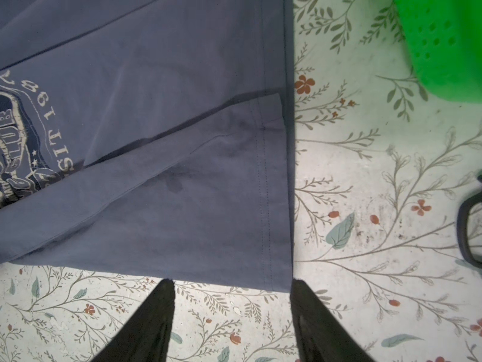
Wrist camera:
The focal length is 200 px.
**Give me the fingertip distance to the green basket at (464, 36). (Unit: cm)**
approximately 15.3 centimetres

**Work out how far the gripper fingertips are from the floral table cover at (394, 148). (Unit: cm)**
approximately 15.6 centimetres

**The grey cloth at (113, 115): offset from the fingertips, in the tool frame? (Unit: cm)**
left 11.7 centimetres, up 4.8 centimetres, forward 14.6 centimetres

